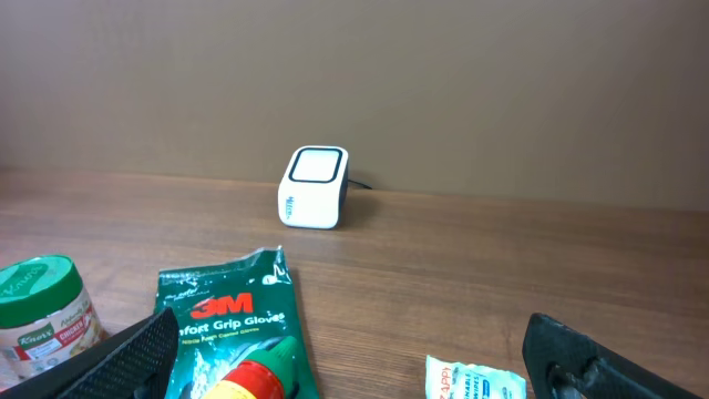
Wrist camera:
**Question:** How far away does the point at x=198, y=333 sit from the point where this was shot (centimeters)?
**Answer:** 31.6 cm

**Question:** depth from camera for the point at x=430, y=252
[centimeters]
**Answer:** 46.1 cm

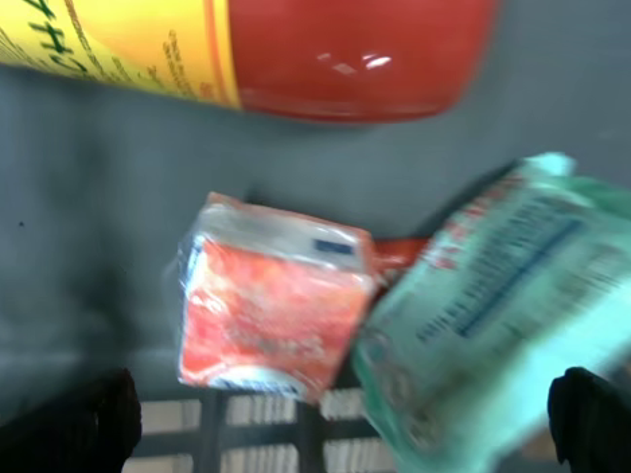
**Question:** How far away does the point at x=299, y=160 sit from the point where this was shot (centimeters)?
**Answer:** 15.2 cm

**Question:** depth from camera for the point at x=433, y=131
[centimeters]
**Answer:** 15.0 cm

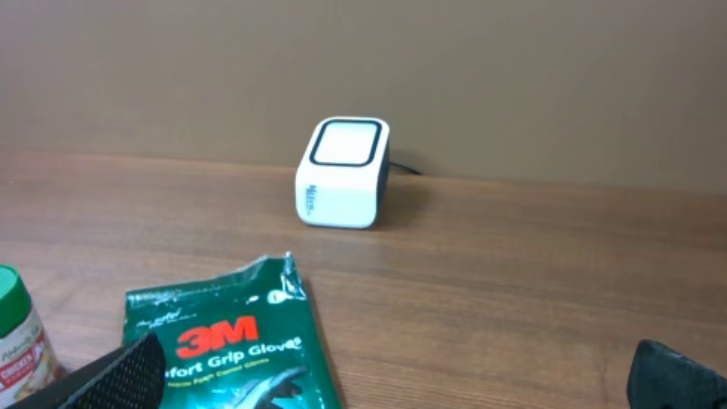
**Question:** How far away does the point at x=336, y=15 sit from the point where this was shot (centimeters)?
**Answer:** 57.5 cm

**Question:** depth from camera for the point at x=11, y=33
[centimeters]
**Answer:** 71.3 cm

